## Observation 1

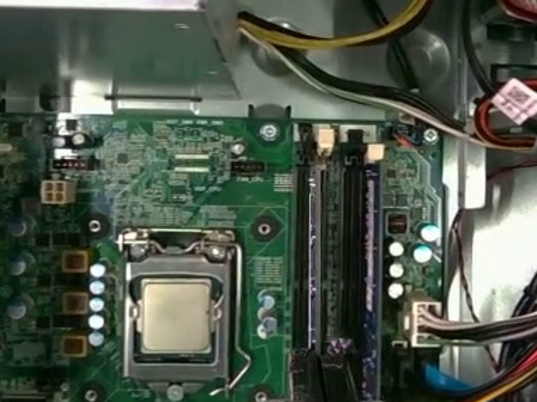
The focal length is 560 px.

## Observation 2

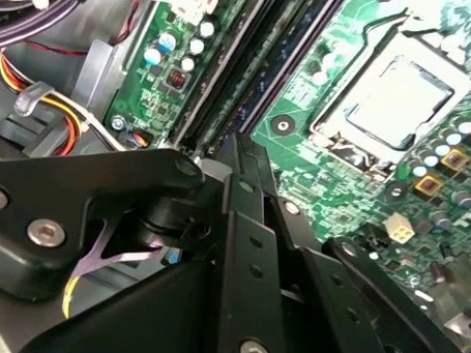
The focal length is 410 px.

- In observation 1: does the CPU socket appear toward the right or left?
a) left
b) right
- a)
